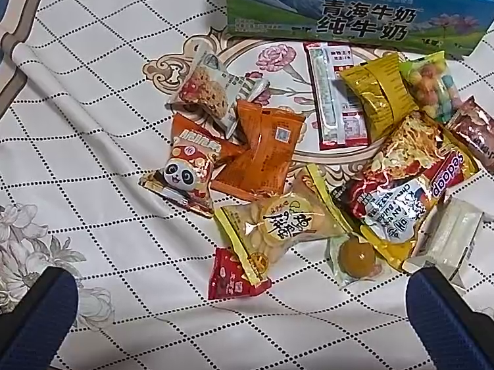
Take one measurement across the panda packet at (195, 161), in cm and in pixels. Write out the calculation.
Real size ≈ 7.7 cm
Opposite edges: (173, 203), (210, 134)
Apparent size = √((210 - 173)² + (203 - 134)²) = 78 px
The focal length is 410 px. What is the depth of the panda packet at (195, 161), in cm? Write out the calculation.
Depth = focal length × real size / apparent size = 410 × 7.7 / 78 = 40.5 cm
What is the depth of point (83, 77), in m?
0.44
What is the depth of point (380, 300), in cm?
34.1
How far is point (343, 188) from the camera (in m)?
0.39
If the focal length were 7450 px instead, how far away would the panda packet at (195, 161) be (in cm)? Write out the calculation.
Depth = focal length × real size / apparent size = 7450 × 7.7 / 78 = 735.4 cm
